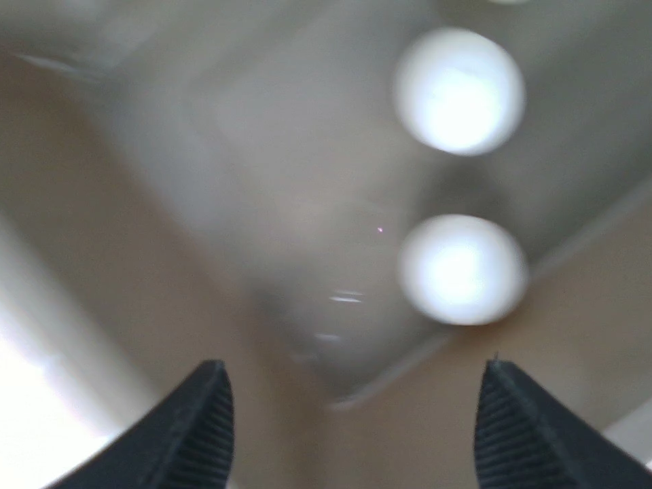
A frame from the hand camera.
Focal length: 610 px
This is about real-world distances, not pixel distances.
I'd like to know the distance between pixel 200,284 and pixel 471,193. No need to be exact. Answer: 11 cm
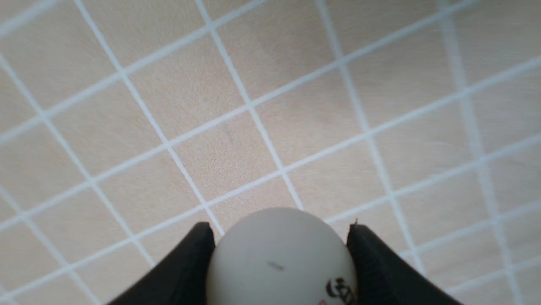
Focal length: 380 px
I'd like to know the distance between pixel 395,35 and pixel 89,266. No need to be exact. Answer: 22 cm
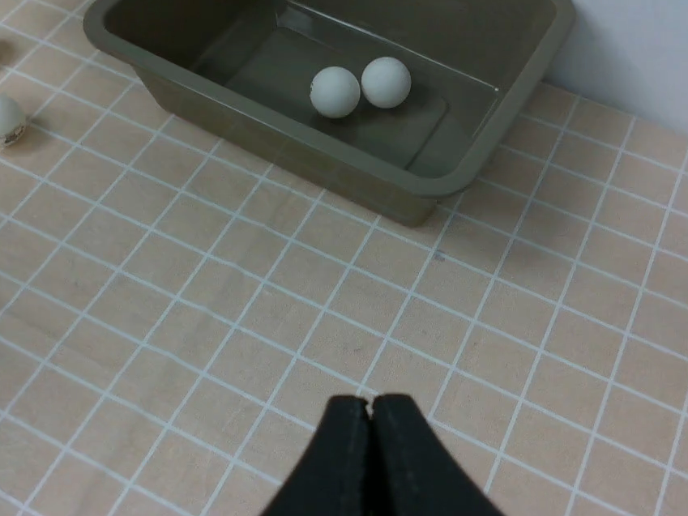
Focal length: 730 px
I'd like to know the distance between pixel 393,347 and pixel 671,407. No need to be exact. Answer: 18 cm
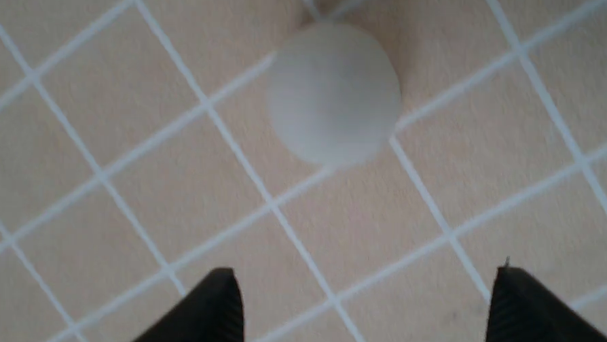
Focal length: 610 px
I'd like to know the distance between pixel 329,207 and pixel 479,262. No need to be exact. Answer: 5 cm
